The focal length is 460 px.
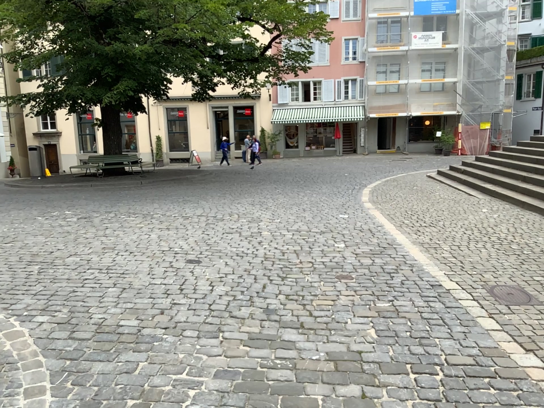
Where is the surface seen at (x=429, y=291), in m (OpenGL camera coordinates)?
(1.53, -0.82, -4.32)

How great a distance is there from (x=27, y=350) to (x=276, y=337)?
170cm

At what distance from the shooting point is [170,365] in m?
2.89

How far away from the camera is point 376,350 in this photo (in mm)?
3129

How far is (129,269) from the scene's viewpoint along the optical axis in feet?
16.0

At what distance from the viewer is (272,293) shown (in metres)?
4.25

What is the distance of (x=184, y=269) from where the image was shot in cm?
490

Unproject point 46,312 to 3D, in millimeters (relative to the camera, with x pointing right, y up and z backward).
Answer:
(-1822, -893, -3760)

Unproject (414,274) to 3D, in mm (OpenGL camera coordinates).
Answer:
(1557, -741, -4828)

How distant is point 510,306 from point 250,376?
2498 millimetres

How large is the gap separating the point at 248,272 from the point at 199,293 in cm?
78

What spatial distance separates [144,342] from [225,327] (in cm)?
62

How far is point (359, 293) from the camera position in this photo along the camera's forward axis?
14.0ft

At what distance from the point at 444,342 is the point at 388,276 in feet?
5.00

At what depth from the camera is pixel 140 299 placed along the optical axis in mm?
4023

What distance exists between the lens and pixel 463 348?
317 cm

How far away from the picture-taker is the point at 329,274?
15.9 feet
